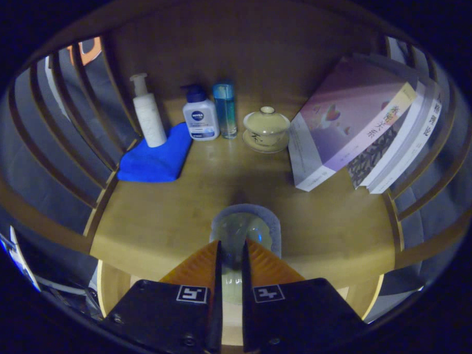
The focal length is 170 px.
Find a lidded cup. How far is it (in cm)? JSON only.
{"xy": [267, 128], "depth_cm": 26.2}
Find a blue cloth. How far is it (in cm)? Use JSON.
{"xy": [154, 159], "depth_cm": 28.0}
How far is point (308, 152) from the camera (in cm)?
23.5
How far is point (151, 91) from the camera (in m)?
0.27
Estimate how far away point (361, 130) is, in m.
0.14
